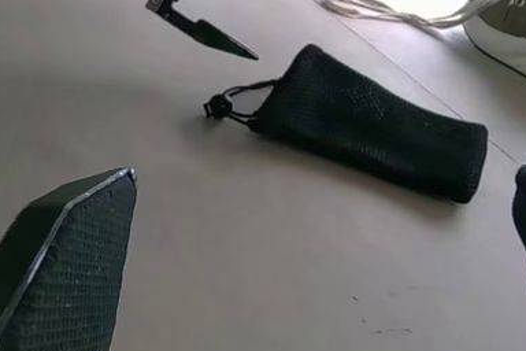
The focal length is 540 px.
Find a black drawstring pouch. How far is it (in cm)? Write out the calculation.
Pixel: (325, 110)
Endpoints: (265, 82), (483, 160)
Span in the image = sqrt((483 - 265)^2 + (160 - 82)^2) = 232 px
Actual span ≈ 16.7 cm
Depth = focal length * actual span / span in the image = 540 * 16.7 / 232 = 38.9 cm
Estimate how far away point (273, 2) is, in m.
0.63
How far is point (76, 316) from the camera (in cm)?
7.2
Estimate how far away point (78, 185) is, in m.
0.08
